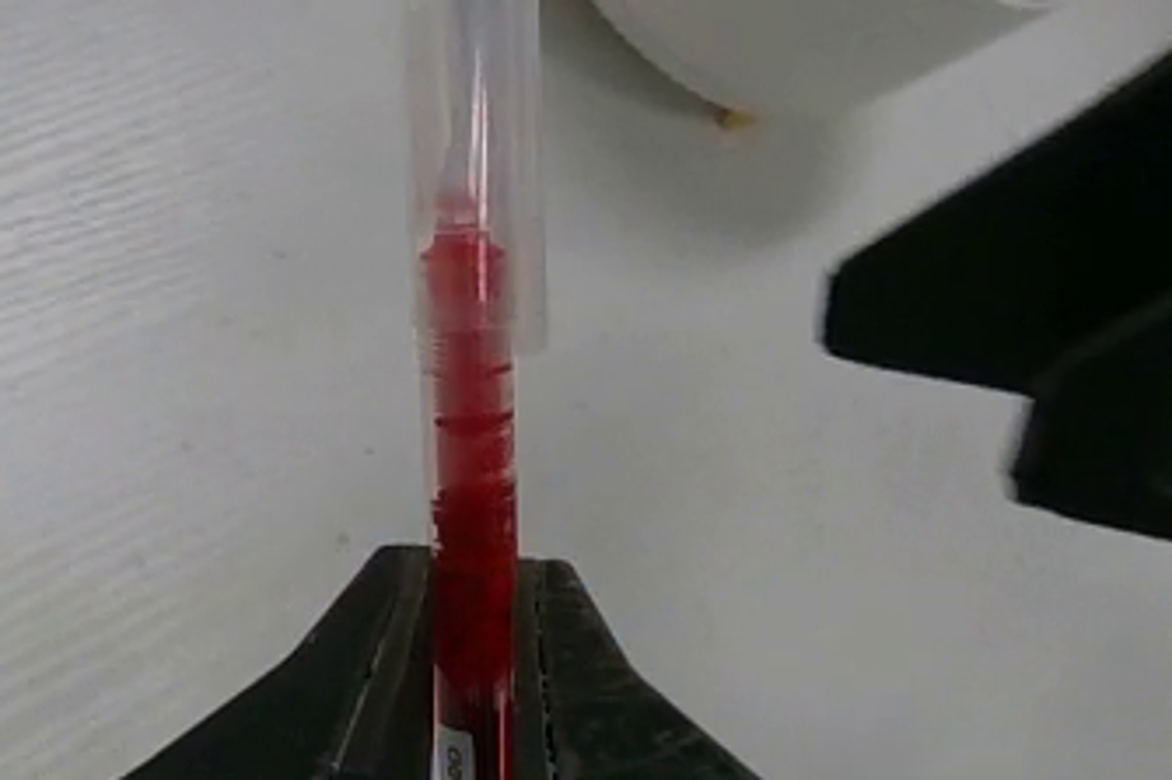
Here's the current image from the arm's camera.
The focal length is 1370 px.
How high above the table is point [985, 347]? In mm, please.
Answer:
154
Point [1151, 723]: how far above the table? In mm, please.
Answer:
0
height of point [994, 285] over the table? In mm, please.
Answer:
157
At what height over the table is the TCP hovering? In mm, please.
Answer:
132
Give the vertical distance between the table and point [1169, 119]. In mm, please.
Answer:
177
